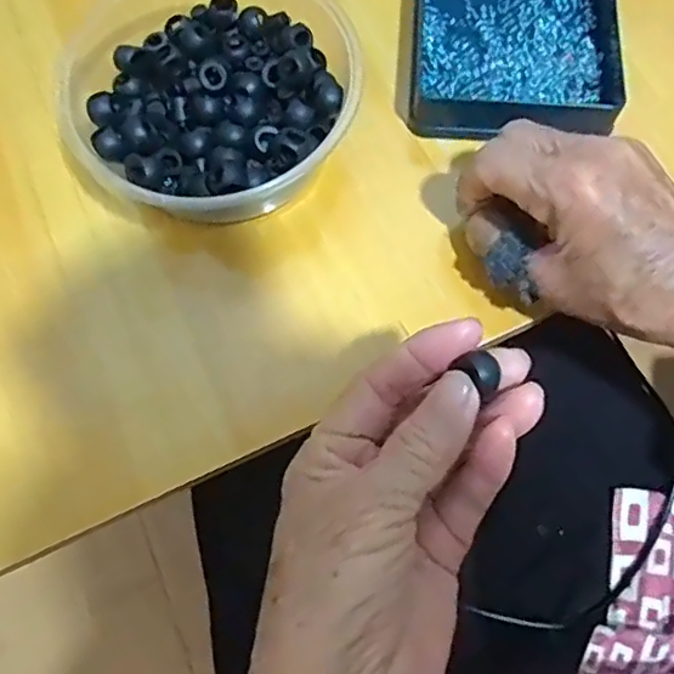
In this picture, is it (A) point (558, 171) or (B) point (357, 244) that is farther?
(B) point (357, 244)

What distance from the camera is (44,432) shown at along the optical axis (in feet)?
1.071

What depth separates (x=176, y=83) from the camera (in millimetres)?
351

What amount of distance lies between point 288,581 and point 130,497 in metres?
0.122

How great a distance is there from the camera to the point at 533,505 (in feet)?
1.285

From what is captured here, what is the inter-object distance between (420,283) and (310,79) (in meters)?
0.117

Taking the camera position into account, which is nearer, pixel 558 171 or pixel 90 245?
pixel 558 171

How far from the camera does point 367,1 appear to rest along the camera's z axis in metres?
0.405

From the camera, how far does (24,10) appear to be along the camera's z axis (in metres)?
0.409

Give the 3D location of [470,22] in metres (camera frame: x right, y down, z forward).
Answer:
(0.077, -0.182, 0.389)

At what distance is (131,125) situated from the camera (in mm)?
328

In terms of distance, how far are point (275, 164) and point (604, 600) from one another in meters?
0.281

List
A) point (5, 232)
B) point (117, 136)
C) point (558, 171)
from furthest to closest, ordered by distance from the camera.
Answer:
1. point (5, 232)
2. point (117, 136)
3. point (558, 171)

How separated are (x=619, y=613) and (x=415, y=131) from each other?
0.273 metres

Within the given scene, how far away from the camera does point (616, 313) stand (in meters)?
0.283

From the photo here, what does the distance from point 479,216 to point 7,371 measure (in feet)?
0.777

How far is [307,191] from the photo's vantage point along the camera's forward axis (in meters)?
0.360

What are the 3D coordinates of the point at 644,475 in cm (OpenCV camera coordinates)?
(16.2, 7.2, 36.9)

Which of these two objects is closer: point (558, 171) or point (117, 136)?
point (558, 171)

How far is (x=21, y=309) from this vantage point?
1.135 feet

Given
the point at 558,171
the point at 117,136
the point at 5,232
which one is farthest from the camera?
the point at 5,232

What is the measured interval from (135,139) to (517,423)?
218mm

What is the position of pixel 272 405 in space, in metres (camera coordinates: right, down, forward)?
(-0.031, 0.032, 0.334)
